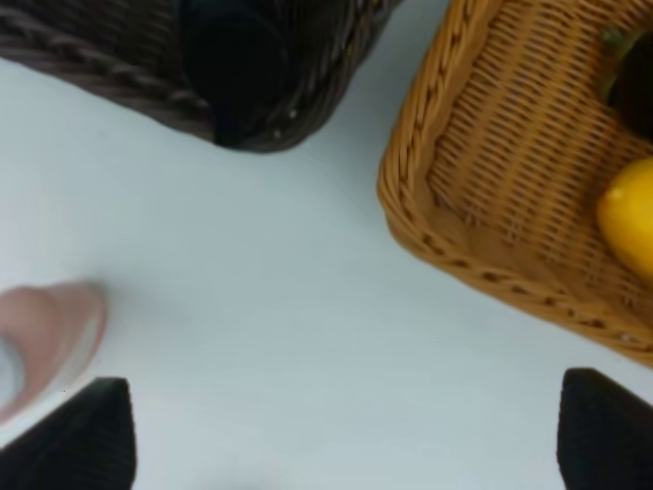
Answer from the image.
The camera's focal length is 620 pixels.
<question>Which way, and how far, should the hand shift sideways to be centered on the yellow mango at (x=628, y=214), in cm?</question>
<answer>Right: 14.0cm.</answer>
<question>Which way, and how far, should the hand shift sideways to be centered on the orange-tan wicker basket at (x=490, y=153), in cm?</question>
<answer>Right: 8.8cm.</answer>
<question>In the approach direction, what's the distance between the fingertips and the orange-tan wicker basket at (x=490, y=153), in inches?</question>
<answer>8.5in.</answer>
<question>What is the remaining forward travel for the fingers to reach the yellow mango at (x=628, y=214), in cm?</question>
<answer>16.8cm.</answer>
